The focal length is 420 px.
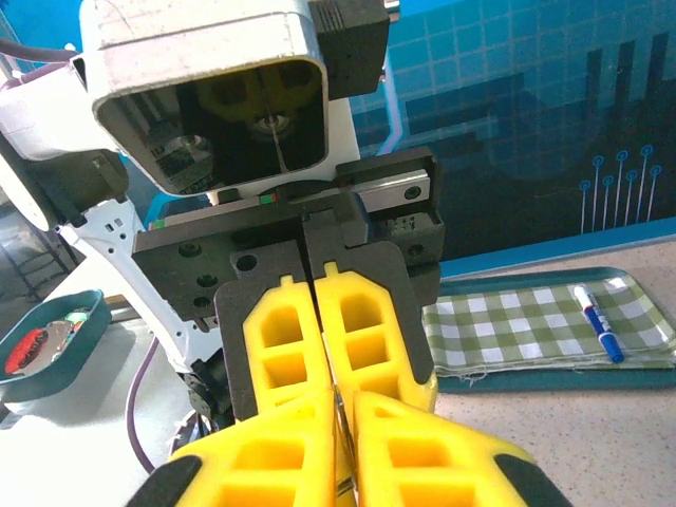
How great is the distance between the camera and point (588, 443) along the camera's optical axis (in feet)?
1.41

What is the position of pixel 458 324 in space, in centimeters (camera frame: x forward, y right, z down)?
(60.5, 17.5, 9.8)

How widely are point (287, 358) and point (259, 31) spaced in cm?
7.5

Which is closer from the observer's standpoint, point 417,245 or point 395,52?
point 417,245

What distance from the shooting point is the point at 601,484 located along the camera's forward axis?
394mm

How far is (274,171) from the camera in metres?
0.10

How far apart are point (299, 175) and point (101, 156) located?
35.4cm

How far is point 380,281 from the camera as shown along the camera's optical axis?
4.47 inches

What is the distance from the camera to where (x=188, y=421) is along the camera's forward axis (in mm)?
585

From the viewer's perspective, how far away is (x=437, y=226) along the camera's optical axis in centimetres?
15.0

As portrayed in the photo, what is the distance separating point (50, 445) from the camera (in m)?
0.62

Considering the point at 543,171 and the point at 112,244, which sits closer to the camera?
the point at 112,244

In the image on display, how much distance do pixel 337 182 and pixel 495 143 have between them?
23.39 inches

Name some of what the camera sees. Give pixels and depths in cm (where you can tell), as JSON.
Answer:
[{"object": "small teal bowl", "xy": [90, 317], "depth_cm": 79.3}, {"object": "keyring", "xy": [339, 412]}, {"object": "teal tray", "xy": [570, 278], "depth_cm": 62.1}, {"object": "blue pen", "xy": [598, 322], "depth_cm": 52.6}]

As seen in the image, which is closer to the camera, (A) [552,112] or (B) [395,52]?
(B) [395,52]

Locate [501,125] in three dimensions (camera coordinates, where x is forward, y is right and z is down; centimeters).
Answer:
(64.1, 25.2, -20.7)

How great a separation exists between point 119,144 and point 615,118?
74.9cm

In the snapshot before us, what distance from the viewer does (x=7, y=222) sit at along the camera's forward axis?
102.16 inches
